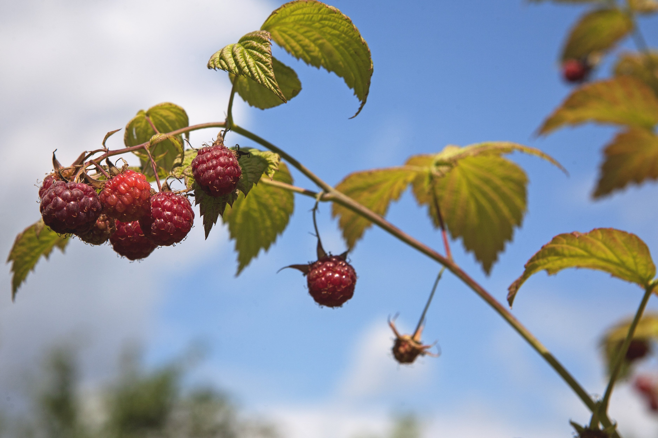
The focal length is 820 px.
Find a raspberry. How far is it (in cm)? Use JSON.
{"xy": [70, 207], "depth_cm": 24.2}
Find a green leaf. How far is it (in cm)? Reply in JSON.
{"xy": [593, 257], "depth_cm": 29.3}
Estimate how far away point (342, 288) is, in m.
0.302
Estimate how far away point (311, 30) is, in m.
0.279
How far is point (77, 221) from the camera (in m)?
0.244
